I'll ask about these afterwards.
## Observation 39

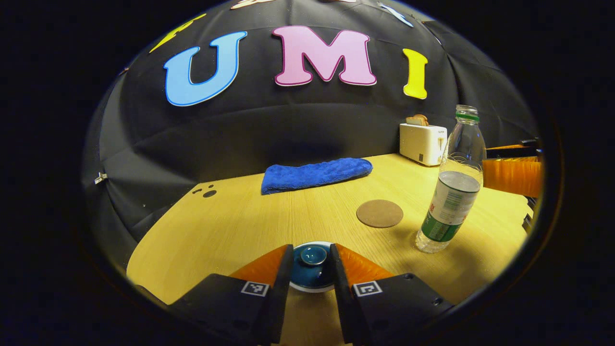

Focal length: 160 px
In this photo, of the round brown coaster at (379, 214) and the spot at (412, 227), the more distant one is the round brown coaster at (379, 214).
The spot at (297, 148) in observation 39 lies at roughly 54.6 cm from the camera.
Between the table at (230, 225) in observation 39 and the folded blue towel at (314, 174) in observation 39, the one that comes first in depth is the table.
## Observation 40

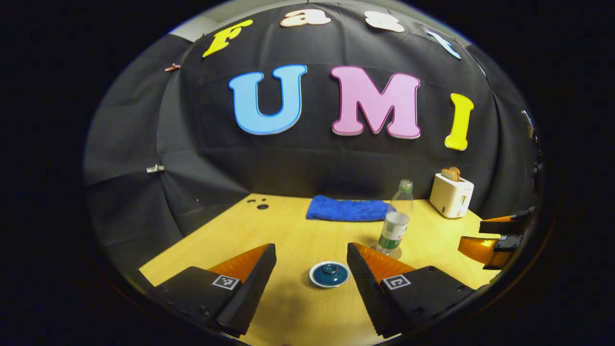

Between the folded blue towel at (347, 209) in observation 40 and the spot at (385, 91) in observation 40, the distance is 55.8 cm.
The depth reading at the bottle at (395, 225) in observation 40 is 28.5 cm.
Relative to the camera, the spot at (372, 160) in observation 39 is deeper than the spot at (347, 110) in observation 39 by 8.4 cm.
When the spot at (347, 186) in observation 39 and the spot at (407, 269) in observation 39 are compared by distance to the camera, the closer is the spot at (407, 269) in observation 39.
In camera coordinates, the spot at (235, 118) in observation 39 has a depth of 43.8 cm.
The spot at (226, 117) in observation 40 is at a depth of 57.7 cm.
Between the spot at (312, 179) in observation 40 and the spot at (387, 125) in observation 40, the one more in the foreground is the spot at (387, 125) in observation 40.
